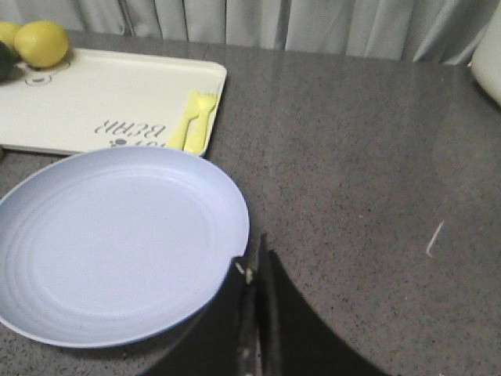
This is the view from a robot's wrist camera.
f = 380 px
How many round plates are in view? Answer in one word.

One

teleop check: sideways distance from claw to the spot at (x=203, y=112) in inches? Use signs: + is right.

-2.6

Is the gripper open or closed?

It looks closed.

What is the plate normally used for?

It is normally used for serving or holding food.

